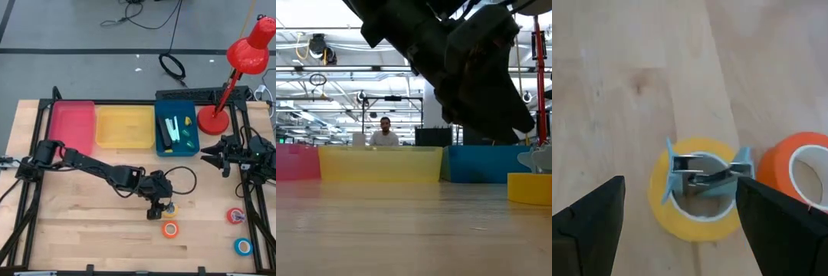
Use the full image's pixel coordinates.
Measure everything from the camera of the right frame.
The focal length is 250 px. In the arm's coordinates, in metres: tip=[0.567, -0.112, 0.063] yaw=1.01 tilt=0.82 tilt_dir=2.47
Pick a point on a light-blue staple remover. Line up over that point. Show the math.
Light-blue staple remover: at (704, 170)
Going straight down, the gripper lands at: (668, 200)
Gap right in the image ~ 0.021 m
Gap up in the image ~ 0.018 m
Image right, in the arm's axes = (cos(yaw), sin(yaw)) = (cos(1.01), sin(1.01)) = (0.532, 0.847)
Image up, in the arm's axes = (-sin(yaw), cos(yaw)) = (-0.847, 0.532)
Move = gap right * image right + gap up * image up = 0.021 * (0.532, 0.847) + 0.018 * (-0.847, 0.532) = (-0.004, 0.027) m
Goal = tip + move = (0.567, -0.112) + (-0.004, 0.027) = (0.563, -0.085) m
Length of the move = sqrt((-0.004)**2 + 0.027**2) = 0.027 m
Lined up before moving (within 0.02 m)? 0.027 >= 0.02, so no
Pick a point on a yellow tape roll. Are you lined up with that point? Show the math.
Yellow tape roll: at (693, 220)
Going straight down, the gripper lands at: (668, 200)
Gap right in the image ~ 0.014 m
Gap up in the image ~ -0.010 m
Image right, in the arm's axes = (cos(yaw), sin(yaw)) = (cos(1.01), sin(1.01)) = (0.532, 0.847)
Image up, in the arm's axes = (-sin(yaw), cos(yaw)) = (-0.847, 0.532)
Move = gap right * image right + gap up * image up = 0.014 * (0.532, 0.847) + (-0.010) * (-0.847, 0.532) = (0.016, 0.007) m
Goal = tip + move = (0.567, -0.112) + (0.016, 0.007) = (0.583, -0.105) m
Length of the move = sqrt(0.016**2 + 0.007**2) = 0.017 m
Lined up (within 0.02 m)? 0.017 < 0.02, so yes
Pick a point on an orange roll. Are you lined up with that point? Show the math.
Orange roll: at (807, 178)
Going straight down, the gripper lands at: (668, 200)
Gap right in the image ~ 0.107 m
Gap up in the image ~ 0.023 m
Image right, in the arm's axes = (cos(yaw), sin(yaw)) = (cos(1.01), sin(1.01)) = (0.532, 0.847)
Image up, in the arm's axes = (-sin(yaw), cos(yaw)) = (-0.847, 0.532)
Move = gap right * image right + gap up * image up = 0.107 * (0.532, 0.847) + 0.023 * (-0.847, 0.532) = (0.037, 0.103) m
Goal = tip + move = (0.567, -0.112) + (0.037, 0.103) = (0.604, -0.009) m
Length of the move = sqrt(0.037**2 + 0.103**2) = 0.109 m
Lined up (within 0.02 m)? 0.109 >= 0.02, so no
